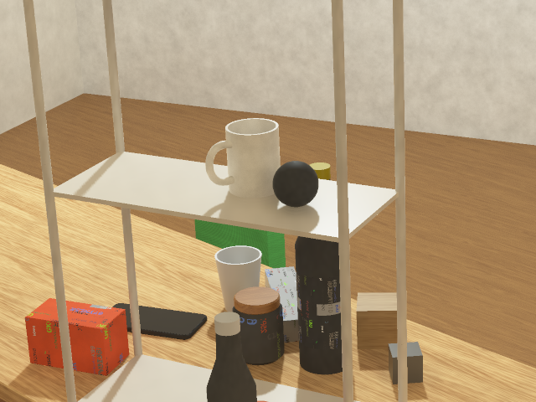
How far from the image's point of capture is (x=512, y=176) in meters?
5.046

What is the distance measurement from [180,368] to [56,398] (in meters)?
0.181

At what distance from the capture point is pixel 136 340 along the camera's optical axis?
205.4 centimetres

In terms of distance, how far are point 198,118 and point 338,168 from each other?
4280mm

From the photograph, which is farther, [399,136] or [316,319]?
[316,319]

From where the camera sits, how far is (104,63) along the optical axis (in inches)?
242.33

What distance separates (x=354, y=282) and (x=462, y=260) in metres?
0.366

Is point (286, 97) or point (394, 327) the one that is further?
point (286, 97)

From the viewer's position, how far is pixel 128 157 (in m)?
1.929

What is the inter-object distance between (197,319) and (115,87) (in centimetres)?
42.9

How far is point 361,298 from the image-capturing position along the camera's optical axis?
2080mm

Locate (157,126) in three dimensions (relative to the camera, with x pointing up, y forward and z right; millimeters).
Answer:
(308, 5776, -456)

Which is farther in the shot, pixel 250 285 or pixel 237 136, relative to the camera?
pixel 250 285

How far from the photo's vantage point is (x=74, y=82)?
619.3 cm

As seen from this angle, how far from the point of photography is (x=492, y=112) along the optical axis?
5.382 metres

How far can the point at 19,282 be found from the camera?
234.2 centimetres

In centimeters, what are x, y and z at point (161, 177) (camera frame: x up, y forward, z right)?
(3.1, 184.8, -14.0)
